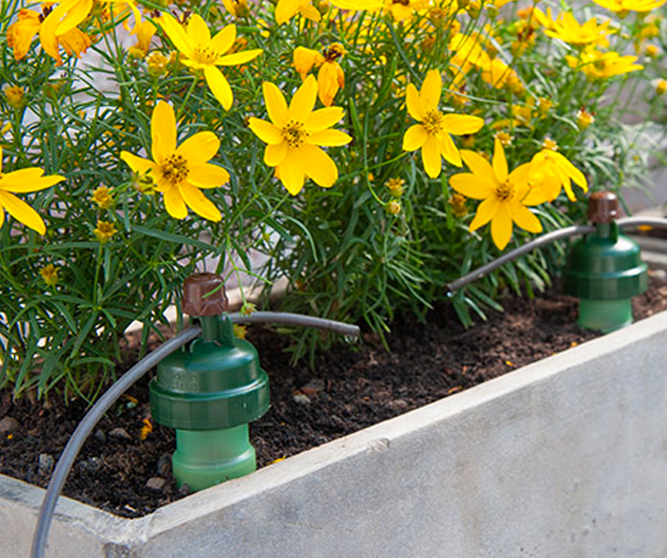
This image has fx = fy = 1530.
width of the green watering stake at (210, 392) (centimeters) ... 4
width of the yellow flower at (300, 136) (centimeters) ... 4
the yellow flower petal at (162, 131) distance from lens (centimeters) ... 50
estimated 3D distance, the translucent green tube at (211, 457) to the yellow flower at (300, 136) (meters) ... 0.12
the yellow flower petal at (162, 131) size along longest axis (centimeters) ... 2
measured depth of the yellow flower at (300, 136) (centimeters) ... 53
